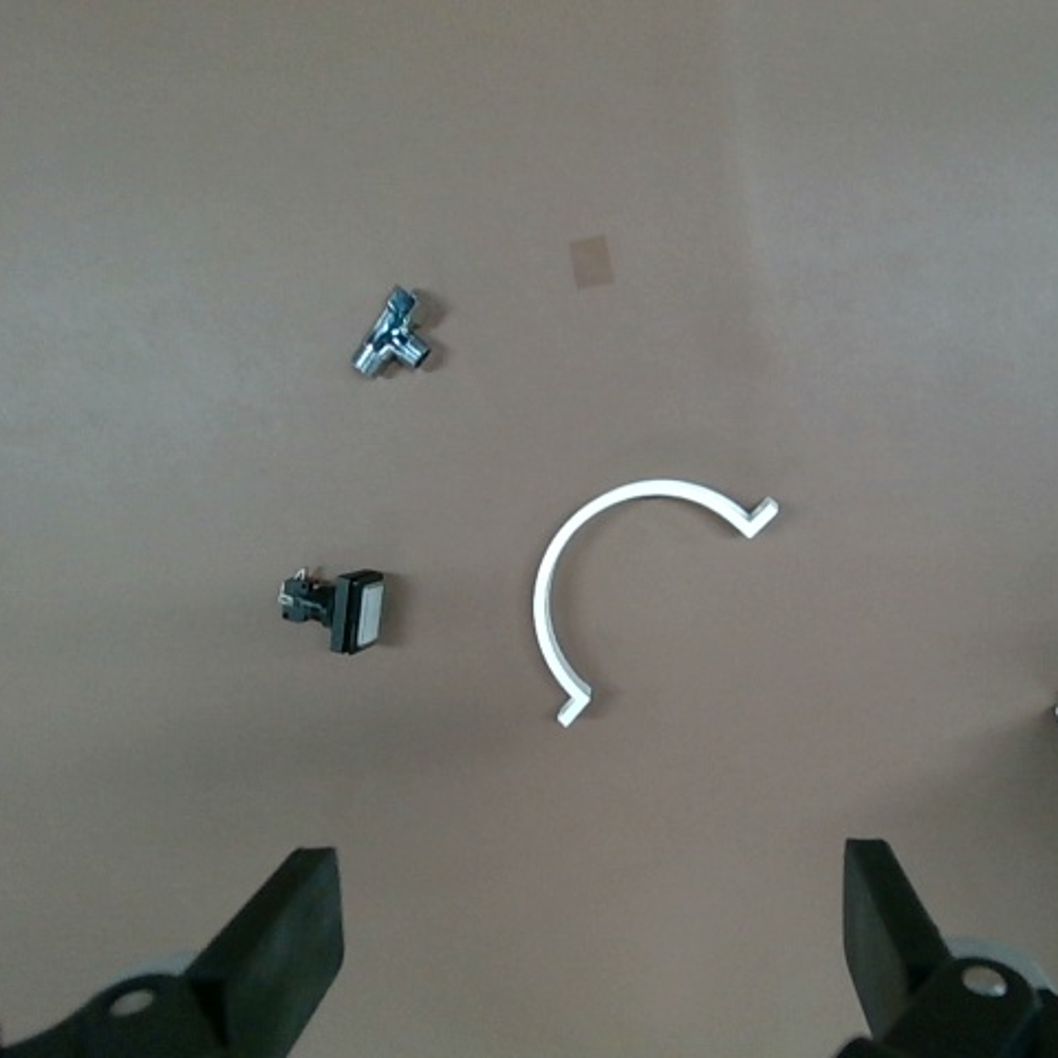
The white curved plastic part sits 21 inches from the camera.
